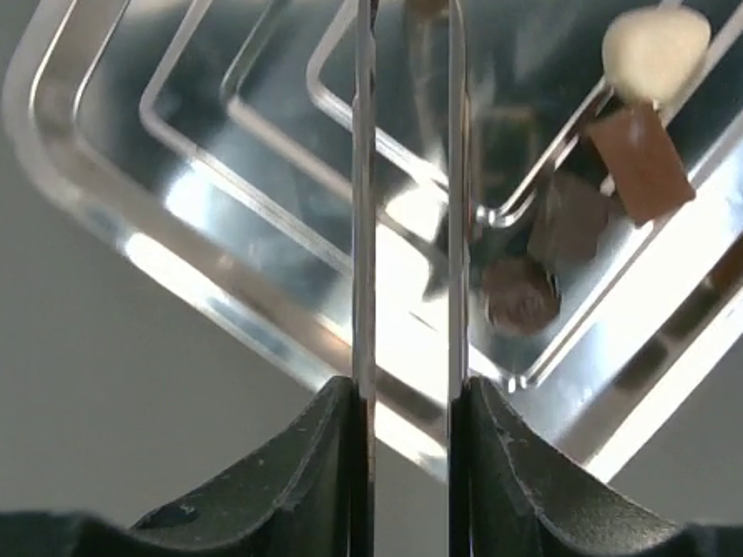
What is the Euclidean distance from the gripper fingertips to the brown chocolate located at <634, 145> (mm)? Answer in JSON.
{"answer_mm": 112}
